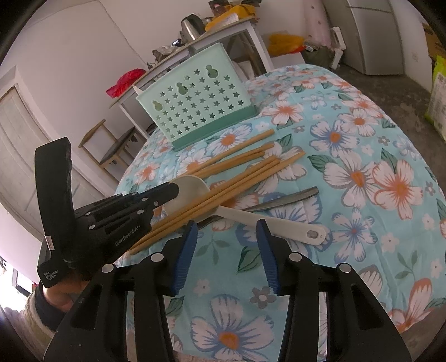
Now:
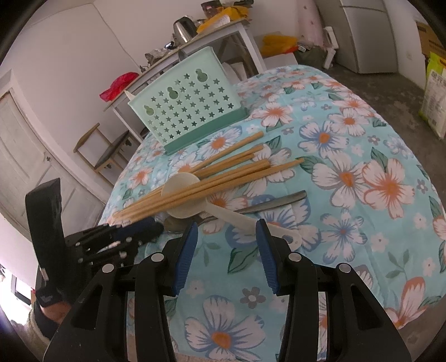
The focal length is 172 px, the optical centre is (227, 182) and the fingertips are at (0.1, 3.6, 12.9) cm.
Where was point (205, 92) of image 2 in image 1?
[215, 88]
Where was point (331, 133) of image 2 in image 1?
[341, 133]
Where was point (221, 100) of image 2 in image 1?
[231, 97]
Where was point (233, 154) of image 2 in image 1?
[243, 151]
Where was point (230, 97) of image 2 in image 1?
[241, 94]
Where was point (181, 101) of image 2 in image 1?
[190, 97]
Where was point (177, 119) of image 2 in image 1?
[186, 114]
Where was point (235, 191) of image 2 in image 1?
[246, 188]
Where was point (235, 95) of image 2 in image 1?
[245, 92]
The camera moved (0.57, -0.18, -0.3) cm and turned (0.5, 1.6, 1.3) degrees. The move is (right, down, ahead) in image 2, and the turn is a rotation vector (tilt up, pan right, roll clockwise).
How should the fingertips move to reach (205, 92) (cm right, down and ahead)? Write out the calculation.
In image 1: (215, 88)
Lens distortion: too large to triangulate
Depth by eye ≈ 24.6 cm
Right of the camera ≈ -3.6 cm
Down from the camera ≈ -14.5 cm
Offset = (right, down, depth) − fingertips = (-3.6, -14.5, 24.6) − (0.1, 3.6, 12.9) = (-3.7, -18.1, 11.7) cm
Between the fingers? no
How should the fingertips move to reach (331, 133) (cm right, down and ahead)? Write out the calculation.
In image 1: (341, 133)
Lens distortion: too large to triangulate
Depth by eye ≈ 17.4 cm
Right of the camera ≈ 12.5 cm
Down from the camera ≈ -5.9 cm
Offset = (right, down, depth) − fingertips = (12.5, -5.9, 17.4) − (0.1, 3.6, 12.9) = (12.4, -9.5, 4.5) cm
Between the fingers? no
